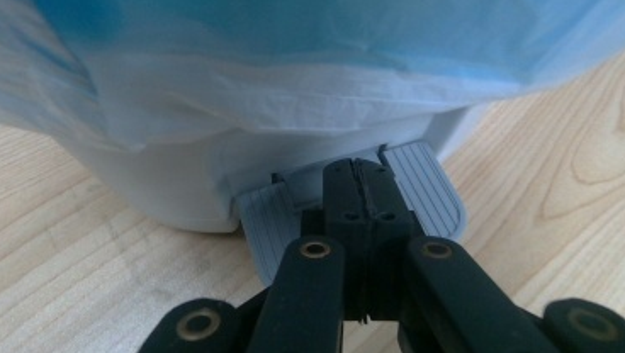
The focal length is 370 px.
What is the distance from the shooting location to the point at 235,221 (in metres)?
0.125

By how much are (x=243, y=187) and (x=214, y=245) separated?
0.049 metres

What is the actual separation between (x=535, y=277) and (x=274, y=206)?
10.0 centimetres

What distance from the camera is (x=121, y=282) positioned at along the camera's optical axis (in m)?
0.129

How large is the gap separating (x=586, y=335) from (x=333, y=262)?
3.9 cm

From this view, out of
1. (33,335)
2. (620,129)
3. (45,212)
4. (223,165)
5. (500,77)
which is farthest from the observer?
(620,129)

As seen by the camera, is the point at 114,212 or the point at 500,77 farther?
the point at 114,212

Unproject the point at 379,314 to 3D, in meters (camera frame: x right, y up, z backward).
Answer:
(0.014, -0.030, -0.079)

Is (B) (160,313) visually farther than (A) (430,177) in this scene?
Yes

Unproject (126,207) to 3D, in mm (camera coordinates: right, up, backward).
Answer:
(-72, -12, -143)

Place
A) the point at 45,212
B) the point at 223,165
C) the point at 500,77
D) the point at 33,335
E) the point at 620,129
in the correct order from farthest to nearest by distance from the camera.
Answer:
the point at 620,129
the point at 45,212
the point at 33,335
the point at 223,165
the point at 500,77

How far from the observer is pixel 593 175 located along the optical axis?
151 millimetres

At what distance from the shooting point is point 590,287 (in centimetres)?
12.9

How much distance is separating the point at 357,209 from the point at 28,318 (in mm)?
119

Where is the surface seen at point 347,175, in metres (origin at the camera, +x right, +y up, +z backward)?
(0.009, 0.000, -0.092)

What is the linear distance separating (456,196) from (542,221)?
69mm

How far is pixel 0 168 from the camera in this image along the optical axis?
14.9 cm

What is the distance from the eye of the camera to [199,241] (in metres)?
0.137

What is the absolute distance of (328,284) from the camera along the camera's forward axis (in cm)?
6.1

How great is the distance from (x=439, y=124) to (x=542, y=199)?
0.077 metres

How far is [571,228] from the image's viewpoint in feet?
0.458

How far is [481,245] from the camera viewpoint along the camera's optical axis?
5.34 inches

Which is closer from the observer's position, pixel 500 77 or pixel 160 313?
pixel 500 77
